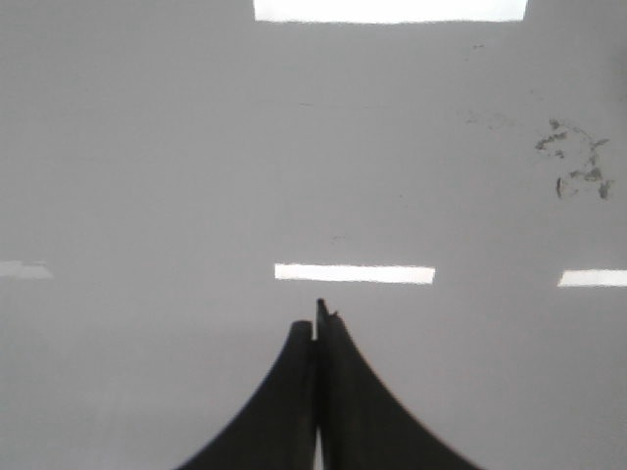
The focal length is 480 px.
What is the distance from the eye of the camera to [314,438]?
0.081m

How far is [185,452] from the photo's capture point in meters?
0.316

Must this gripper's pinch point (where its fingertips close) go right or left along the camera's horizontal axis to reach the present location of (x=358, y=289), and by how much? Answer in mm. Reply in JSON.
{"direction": "right", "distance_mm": 30}

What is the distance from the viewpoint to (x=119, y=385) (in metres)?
0.323

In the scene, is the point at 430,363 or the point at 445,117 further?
the point at 445,117

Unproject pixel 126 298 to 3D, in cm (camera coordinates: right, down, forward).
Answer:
(-12.6, 5.1, 33.2)

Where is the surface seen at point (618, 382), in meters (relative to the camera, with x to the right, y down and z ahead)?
(0.201, 0.104, 0.318)

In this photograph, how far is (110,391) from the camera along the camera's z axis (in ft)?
1.060

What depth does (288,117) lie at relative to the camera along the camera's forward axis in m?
0.351

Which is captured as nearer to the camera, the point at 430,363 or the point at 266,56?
the point at 430,363

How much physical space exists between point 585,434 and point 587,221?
0.139 m

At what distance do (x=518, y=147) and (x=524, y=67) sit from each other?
61mm

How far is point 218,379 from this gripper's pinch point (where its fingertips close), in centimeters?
22.7

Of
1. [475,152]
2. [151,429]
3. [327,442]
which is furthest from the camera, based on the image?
[475,152]

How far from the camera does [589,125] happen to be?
0.346 metres

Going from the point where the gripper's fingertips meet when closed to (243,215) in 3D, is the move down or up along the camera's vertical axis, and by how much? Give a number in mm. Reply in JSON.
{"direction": "up", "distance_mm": 37}

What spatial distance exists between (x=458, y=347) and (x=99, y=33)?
1.121 feet

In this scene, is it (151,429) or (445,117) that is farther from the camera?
(445,117)

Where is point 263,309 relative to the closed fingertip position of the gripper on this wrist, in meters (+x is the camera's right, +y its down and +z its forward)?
(-0.035, 0.027, 0.212)

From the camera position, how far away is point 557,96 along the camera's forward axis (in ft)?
1.149

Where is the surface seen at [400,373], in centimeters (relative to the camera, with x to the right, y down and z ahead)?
(5.9, 9.9, 32.1)

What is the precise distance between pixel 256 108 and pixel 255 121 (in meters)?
0.010

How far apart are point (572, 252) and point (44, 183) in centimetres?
37.1

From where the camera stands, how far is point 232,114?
352 mm

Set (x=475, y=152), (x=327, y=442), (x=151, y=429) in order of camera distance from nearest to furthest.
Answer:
1. (x=327, y=442)
2. (x=151, y=429)
3. (x=475, y=152)

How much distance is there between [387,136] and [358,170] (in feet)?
0.109

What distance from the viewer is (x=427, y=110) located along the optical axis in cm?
35.0
